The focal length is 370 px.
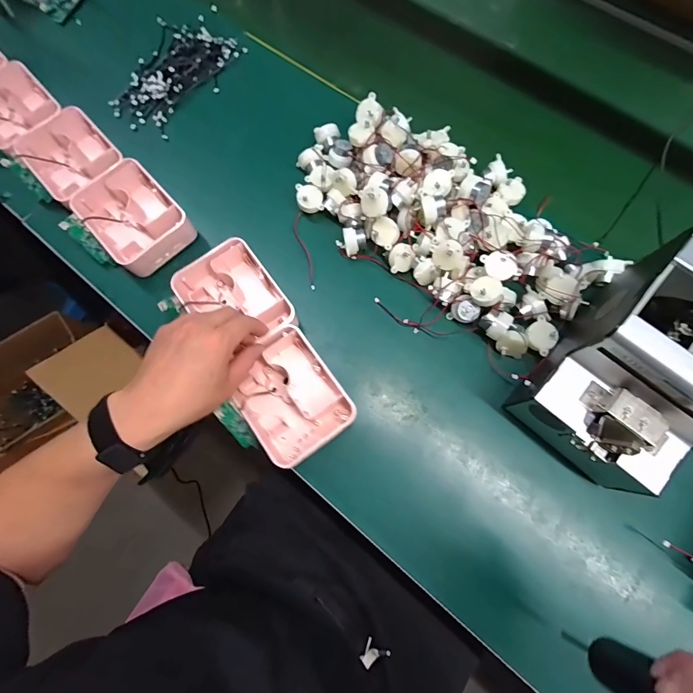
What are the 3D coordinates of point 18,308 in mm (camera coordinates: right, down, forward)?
(-867, -99, 975)

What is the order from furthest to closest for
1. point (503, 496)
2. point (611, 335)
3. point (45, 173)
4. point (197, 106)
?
1. point (197, 106)
2. point (45, 173)
3. point (503, 496)
4. point (611, 335)

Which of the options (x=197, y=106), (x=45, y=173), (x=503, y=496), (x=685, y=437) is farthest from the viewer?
(x=197, y=106)

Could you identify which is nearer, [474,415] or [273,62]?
[474,415]

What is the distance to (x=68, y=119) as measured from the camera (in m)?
0.502

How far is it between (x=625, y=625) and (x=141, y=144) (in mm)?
800

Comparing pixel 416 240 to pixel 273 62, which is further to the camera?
pixel 273 62

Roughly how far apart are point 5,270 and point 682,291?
4.043 feet

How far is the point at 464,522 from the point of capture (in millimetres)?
403

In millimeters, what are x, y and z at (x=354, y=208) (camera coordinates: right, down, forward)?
(10, -169, 451)

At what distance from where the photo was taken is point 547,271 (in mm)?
427

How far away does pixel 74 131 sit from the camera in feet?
1.688

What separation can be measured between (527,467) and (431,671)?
0.887 ft

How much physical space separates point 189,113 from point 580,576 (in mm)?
760

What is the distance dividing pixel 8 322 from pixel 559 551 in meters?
1.306

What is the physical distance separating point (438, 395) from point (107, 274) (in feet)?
1.451

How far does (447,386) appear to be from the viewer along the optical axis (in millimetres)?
417

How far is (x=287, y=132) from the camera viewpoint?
1.962ft

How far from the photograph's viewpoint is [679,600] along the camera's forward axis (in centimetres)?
35.6

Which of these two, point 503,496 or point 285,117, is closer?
point 503,496

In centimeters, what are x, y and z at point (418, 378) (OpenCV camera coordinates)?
(8.3, 3.6, 42.4)

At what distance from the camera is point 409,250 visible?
0.434 m

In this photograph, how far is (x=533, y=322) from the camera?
1.363ft
